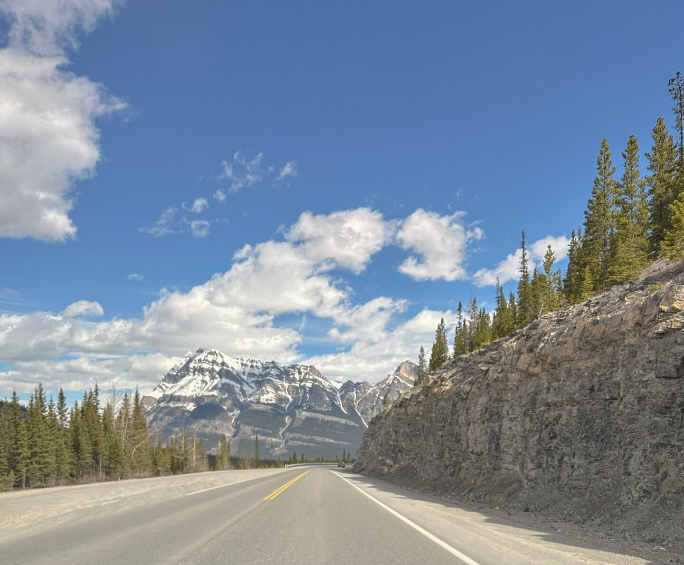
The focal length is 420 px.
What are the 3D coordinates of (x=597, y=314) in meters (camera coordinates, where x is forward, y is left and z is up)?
(18.09, -10.95, -1.36)

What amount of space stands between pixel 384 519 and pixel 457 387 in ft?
65.1

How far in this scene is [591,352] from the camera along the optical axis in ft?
55.1

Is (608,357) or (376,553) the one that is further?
(608,357)

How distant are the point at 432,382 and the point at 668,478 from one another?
2702 cm

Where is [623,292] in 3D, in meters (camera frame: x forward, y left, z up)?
(20.50, -13.69, -0.46)

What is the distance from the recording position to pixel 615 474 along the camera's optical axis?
13305mm

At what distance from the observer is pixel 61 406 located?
66812 mm

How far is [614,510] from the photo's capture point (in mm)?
12203

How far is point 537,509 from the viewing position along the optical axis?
1556 centimetres

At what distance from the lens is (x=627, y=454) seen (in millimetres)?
12906

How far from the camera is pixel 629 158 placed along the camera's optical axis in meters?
50.1

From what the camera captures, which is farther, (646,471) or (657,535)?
(646,471)

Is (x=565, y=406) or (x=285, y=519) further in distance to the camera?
(x=565, y=406)

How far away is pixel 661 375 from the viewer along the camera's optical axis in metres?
12.6

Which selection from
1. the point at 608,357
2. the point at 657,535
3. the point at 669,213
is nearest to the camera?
the point at 657,535

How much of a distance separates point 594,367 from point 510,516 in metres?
6.45

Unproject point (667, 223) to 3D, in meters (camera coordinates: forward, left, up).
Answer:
(41.78, -32.24, 5.88)

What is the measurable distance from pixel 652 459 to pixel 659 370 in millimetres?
2592

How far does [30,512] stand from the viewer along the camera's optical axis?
545 inches

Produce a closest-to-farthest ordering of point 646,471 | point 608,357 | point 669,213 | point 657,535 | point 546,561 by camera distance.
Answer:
point 546,561 → point 657,535 → point 646,471 → point 608,357 → point 669,213

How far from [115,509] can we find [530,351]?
1949cm

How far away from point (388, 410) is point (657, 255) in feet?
113
